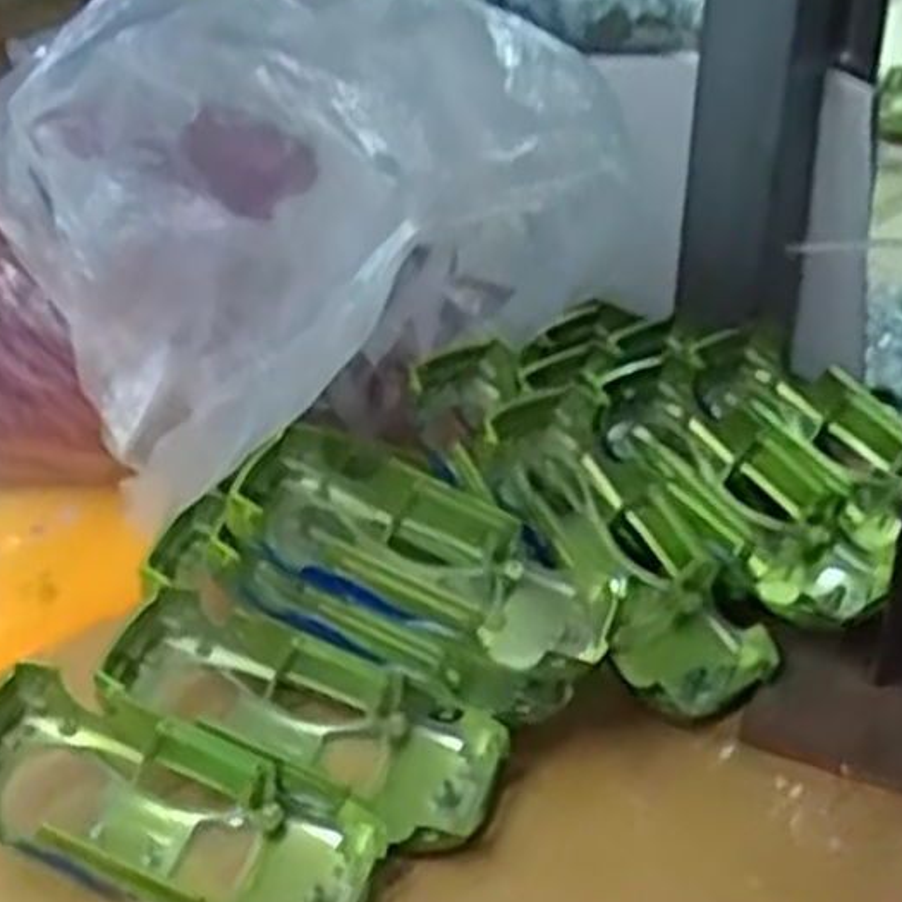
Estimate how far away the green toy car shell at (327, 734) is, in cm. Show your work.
Edge pixels: (124, 626), (490, 805)
Actual size ≈ 13.3 cm
Apparent size = sqrt((490 - 124)^2 + (805 - 626)^2) = 407 px
Focal length ≈ 1370 px
Depth = focal length * actual size / apparent size = 1370 * 13.3 / 407 = 44.8 cm
